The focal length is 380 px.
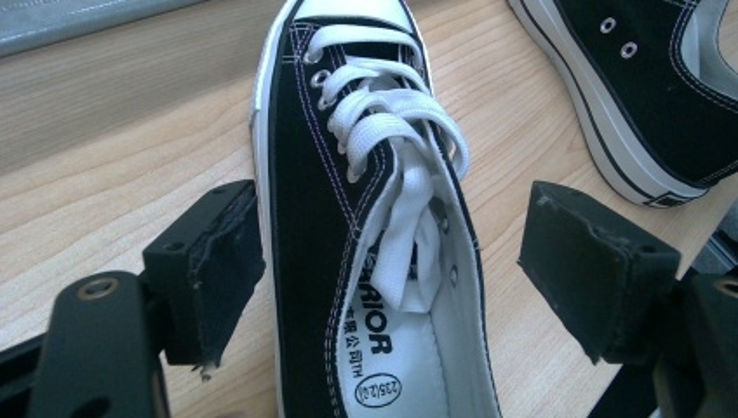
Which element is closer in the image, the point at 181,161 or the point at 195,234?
the point at 195,234

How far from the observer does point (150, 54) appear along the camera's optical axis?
19.6cm

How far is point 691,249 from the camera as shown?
23.7 cm

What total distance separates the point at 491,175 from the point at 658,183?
0.319 feet

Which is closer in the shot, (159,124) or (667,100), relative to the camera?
(159,124)

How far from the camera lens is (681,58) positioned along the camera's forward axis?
0.204 metres

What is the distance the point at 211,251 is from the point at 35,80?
0.568ft

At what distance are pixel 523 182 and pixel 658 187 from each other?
0.078 meters

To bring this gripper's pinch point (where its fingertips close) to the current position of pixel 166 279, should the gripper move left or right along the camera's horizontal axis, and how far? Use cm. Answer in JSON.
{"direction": "left", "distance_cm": 4.8}

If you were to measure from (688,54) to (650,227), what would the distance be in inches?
3.95

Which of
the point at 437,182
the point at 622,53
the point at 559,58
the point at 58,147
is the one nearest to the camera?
the point at 437,182

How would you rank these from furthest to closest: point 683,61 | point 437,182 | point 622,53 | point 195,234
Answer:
point 622,53
point 683,61
point 437,182
point 195,234

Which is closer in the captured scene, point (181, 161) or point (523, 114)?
point (181, 161)

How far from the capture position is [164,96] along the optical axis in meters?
0.189

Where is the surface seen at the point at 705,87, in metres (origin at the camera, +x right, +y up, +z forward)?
(0.175, 0.063, 0.195)

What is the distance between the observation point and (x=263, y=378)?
0.150m

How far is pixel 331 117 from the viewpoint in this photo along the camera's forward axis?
147mm

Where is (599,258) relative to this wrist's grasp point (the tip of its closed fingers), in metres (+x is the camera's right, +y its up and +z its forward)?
(0.034, -0.007, -0.040)

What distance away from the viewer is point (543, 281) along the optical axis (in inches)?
3.60

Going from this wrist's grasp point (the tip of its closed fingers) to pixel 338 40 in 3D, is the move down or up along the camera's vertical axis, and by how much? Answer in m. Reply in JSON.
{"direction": "up", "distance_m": 0.074}

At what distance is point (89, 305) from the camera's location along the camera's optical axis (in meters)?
0.065

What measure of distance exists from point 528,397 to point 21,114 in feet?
0.864

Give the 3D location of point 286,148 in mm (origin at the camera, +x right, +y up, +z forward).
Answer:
(-33, 24, 152)

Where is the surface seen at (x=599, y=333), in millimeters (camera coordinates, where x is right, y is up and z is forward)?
(45, -24, 74)

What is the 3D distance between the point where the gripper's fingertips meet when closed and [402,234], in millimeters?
28

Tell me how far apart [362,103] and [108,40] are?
149 mm

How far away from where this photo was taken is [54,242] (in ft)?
0.495
